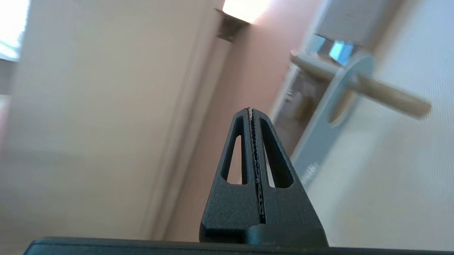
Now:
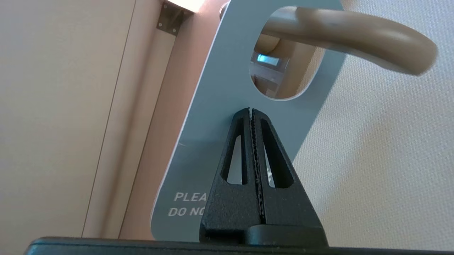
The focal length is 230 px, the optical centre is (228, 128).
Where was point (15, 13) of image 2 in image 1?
[115, 32]
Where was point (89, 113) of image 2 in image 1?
[159, 107]
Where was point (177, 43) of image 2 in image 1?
[233, 48]
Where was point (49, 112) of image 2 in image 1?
[131, 106]
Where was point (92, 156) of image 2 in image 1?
[159, 142]
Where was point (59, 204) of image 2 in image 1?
[134, 178]
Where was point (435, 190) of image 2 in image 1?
[433, 188]
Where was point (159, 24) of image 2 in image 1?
[219, 33]
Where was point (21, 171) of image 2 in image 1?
[110, 151]
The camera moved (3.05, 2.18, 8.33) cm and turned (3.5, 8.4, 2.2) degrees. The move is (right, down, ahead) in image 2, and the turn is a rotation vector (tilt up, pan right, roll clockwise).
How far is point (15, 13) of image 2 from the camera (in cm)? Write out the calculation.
Match in image 1: (115, 32)
Lens distortion: small
Without the rotation = (115, 32) rotated by (-3.5, -8.4, -2.2) degrees = (69, 46)
Disparity in x = 69 − 15 = 54 px
Pixels from centre = 69 − 228 = -159 px
Depth = (focal length × move right − pixels from centre × move ahead) / disparity = (230 × 3.05 − (-159) × 8.33) / 54 = (701.5 − (-1324.47)) / 54 = 2025.97 / 54 = 37.5 cm
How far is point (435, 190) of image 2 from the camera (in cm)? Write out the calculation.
Match in image 1: (433, 188)
Lens distortion: small
Without the rotation = (433, 188) rotated by (-3.5, -8.4, -2.2) degrees = (384, 189)
Disparity in x = 384 − 435 = -51 px
Pixels from centre = 384 − 228 = 156 px
Depth = (focal length × move right − pixels from centre × move ahead) / disparity = (230 × 3.05 − 156 × 8.33) / (-51) = (701.5 − 1299.48) / (-51) = -597.98 / (-51) = 11.7 cm
